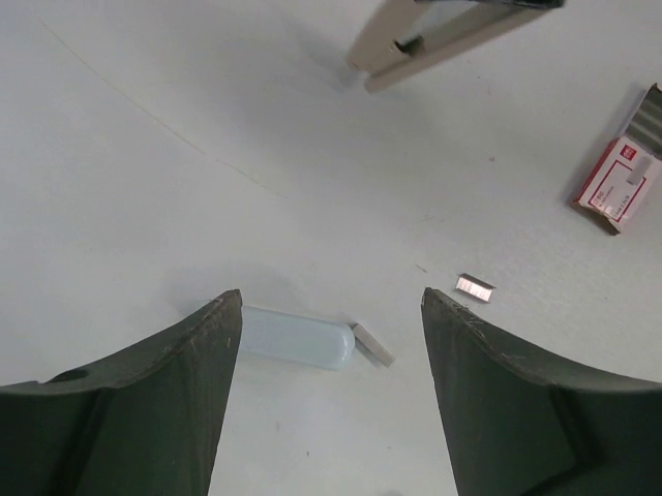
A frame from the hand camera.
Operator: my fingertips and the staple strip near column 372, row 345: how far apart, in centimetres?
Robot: 14.8 cm
